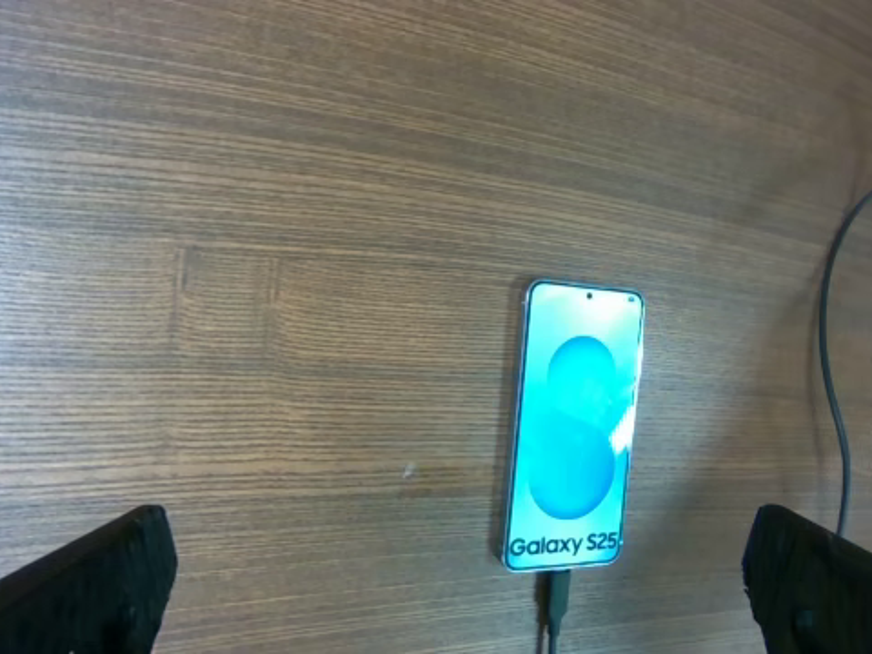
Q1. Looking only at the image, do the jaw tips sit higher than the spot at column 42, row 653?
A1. Yes.

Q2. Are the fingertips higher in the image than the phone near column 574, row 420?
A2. No.

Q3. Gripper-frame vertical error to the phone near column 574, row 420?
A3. Down: 103 millimetres.

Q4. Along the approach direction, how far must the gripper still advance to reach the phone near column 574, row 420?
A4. 180 millimetres.

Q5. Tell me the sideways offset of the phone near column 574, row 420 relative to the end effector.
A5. Right: 57 millimetres.

